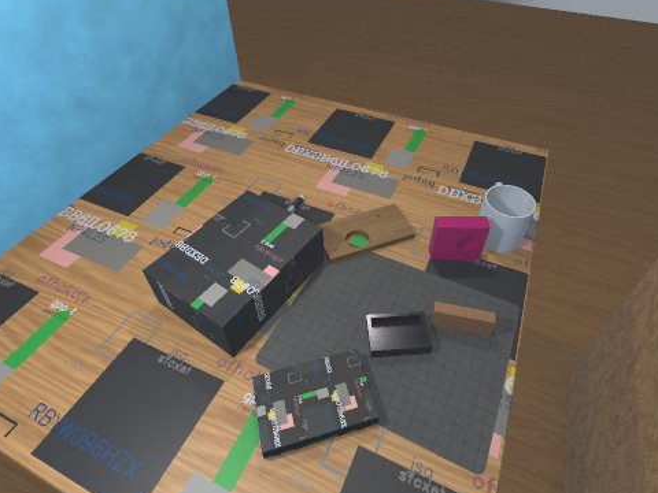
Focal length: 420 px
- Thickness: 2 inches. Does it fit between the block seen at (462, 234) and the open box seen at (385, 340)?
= Yes.
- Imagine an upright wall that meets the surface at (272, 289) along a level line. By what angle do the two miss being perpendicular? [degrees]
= 89
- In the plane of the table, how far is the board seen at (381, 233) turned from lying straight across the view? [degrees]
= 20
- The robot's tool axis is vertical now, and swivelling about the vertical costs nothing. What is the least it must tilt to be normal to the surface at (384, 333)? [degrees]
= 0
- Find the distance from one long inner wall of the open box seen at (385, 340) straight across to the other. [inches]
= 2
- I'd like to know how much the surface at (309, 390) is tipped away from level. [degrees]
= 0
